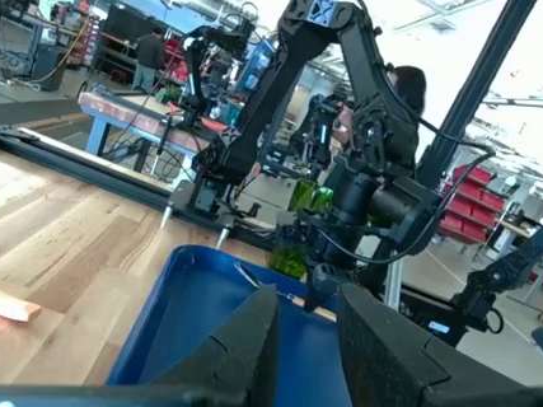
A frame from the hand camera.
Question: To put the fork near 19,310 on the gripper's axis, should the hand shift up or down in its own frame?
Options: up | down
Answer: down

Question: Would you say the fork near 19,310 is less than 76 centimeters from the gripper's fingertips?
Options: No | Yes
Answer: Yes

